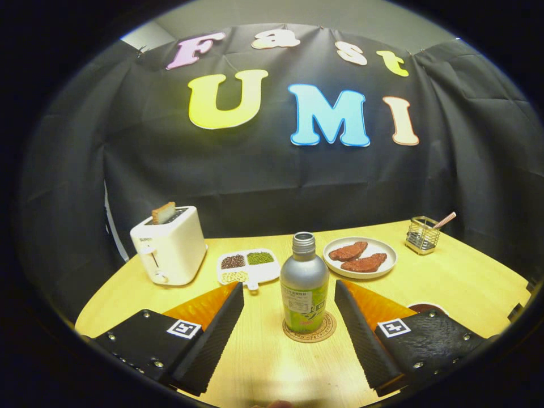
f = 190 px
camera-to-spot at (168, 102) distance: 0.55 m.
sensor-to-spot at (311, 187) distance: 0.67 m.
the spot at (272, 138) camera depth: 0.62 m.
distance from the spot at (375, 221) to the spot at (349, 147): 0.38 m.
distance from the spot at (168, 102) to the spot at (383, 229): 1.01 m.
